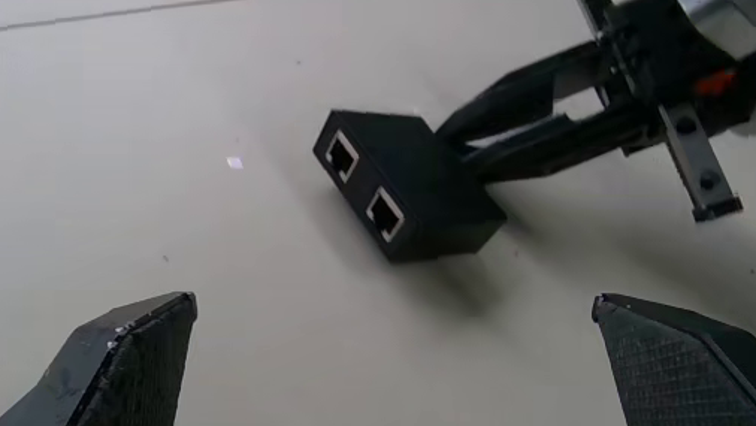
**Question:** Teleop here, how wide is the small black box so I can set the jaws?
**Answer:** Approximately 0.061 m

